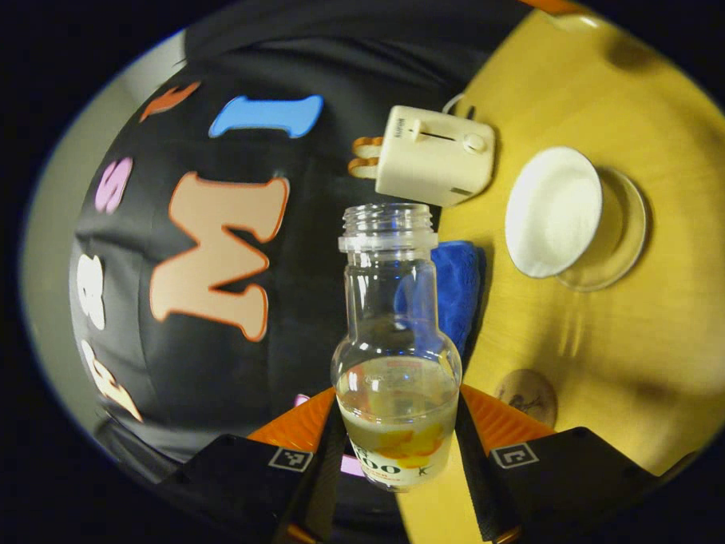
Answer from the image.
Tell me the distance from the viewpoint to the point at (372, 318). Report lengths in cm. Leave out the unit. 9.7
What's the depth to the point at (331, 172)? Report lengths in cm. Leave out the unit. 49.0
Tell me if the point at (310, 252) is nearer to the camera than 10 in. nope
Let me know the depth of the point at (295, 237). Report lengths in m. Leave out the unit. 0.480
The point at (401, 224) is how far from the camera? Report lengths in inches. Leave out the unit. 3.6
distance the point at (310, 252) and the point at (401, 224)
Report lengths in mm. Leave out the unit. 407
